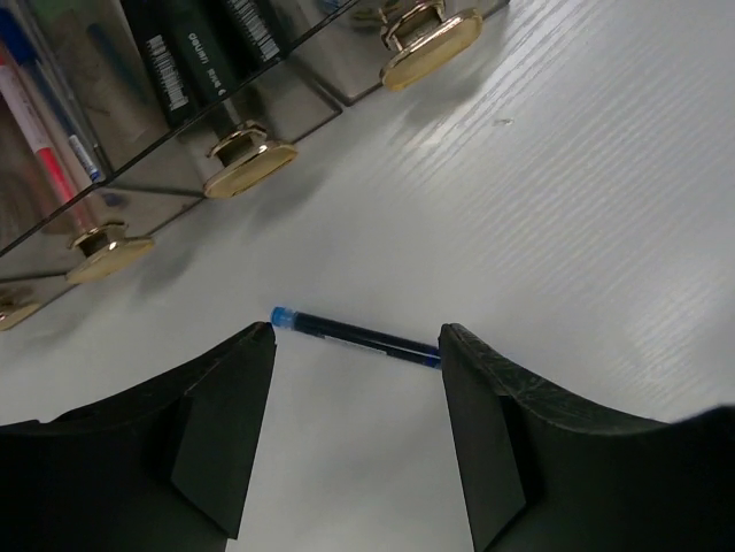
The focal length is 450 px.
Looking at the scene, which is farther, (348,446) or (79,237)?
(348,446)

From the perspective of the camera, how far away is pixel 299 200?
20.9cm

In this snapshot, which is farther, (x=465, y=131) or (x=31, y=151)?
(x=31, y=151)

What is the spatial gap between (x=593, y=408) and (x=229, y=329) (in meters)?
0.185

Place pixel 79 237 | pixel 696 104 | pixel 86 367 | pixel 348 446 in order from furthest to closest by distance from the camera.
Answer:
pixel 86 367 > pixel 348 446 > pixel 79 237 > pixel 696 104

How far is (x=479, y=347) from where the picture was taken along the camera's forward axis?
0.378 feet

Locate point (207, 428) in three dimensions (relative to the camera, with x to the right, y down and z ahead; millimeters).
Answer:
(-34, 30, 92)

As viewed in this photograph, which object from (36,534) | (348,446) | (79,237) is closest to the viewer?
(36,534)

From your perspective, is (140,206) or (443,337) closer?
(443,337)

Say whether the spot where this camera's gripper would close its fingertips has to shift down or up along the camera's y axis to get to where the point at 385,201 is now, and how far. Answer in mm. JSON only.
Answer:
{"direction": "up", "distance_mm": 52}

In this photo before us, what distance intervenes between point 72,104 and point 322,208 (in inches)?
4.05

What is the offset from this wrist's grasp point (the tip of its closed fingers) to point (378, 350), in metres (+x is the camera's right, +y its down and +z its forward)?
(0.009, 0.015, 0.058)

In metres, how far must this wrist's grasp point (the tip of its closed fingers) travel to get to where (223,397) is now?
0.056

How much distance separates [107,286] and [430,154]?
0.605 feet

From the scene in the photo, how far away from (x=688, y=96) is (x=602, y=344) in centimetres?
9.9

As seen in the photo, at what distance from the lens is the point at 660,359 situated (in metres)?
0.179

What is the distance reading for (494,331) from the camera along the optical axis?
0.194m

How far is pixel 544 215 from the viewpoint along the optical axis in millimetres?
183

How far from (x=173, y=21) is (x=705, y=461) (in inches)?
8.86

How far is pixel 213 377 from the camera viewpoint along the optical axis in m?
0.096

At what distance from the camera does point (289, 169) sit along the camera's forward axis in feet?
0.684

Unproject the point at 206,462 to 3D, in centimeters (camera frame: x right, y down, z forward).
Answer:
(-3.4, 3.7, 9.2)

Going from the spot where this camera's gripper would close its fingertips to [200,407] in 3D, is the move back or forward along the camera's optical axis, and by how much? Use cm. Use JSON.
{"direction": "back", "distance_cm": 6.1}

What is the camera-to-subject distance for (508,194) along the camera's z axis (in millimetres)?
186

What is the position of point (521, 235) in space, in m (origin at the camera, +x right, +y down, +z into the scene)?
(0.063, -0.020, 0.186)

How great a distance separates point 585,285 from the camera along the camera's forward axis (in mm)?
183

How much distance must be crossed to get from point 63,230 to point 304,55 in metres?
0.118
